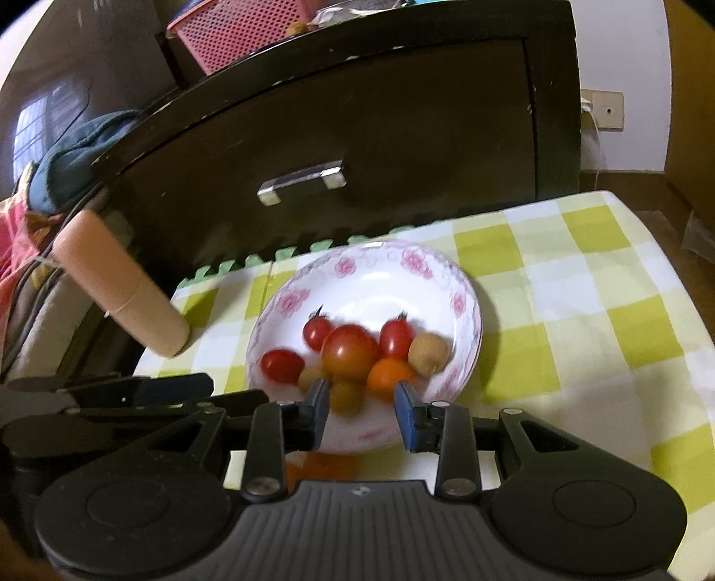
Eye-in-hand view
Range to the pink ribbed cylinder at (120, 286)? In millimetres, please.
255 millimetres.
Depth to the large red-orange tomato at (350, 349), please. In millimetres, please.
219 millimetres.
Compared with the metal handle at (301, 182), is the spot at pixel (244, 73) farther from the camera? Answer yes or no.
No.
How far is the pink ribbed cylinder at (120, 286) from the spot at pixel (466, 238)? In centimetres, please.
33.0 centimetres.
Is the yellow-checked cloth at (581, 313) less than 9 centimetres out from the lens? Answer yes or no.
No.
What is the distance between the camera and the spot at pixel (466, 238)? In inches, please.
11.6 inches.
